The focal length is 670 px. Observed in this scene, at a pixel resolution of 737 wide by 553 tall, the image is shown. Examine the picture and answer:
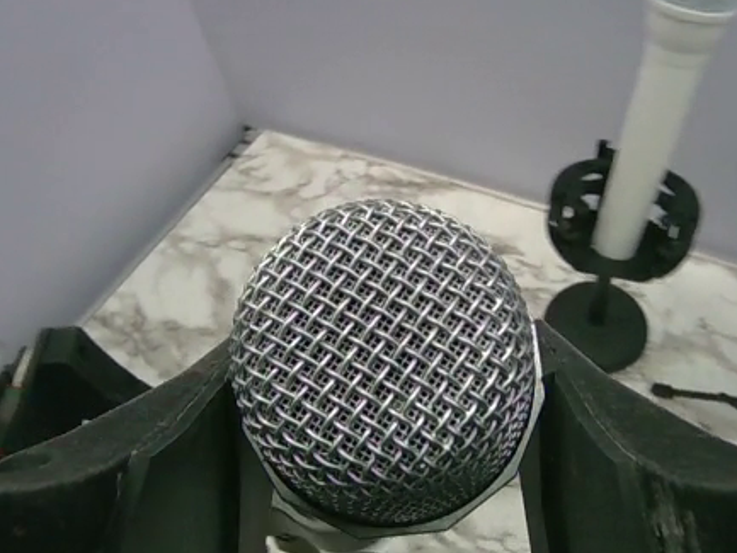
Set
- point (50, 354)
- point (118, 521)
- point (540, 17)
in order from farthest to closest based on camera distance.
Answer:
point (540, 17) > point (50, 354) > point (118, 521)

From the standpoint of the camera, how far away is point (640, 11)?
22.23 inches

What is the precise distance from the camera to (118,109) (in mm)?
827

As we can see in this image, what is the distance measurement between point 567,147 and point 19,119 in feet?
1.940

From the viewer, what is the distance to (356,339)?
95 mm

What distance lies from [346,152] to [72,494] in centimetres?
89.2

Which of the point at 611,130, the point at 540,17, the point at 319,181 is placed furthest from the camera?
the point at 319,181

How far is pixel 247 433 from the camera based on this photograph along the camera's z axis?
101 millimetres

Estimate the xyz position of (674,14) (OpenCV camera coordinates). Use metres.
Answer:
(0.169, -0.144, 0.348)

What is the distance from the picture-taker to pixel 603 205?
45.2 cm

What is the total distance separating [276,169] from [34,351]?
2.178 ft

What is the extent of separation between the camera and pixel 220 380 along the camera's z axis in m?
0.107

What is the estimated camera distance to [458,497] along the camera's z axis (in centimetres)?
10.1

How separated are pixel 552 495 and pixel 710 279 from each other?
2.291 feet

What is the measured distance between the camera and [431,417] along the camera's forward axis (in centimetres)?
9.6

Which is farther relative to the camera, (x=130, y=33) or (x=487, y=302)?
(x=130, y=33)

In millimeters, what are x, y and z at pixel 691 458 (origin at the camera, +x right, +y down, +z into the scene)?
(34, 19, 69)

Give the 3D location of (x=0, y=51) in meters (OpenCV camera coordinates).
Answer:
(-0.366, -0.225, 0.686)

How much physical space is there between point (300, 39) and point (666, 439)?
81.8cm

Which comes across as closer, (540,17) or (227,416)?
(227,416)

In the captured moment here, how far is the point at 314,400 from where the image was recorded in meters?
0.095

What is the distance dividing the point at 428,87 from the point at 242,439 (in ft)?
2.337

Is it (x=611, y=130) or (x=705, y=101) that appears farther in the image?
(x=611, y=130)
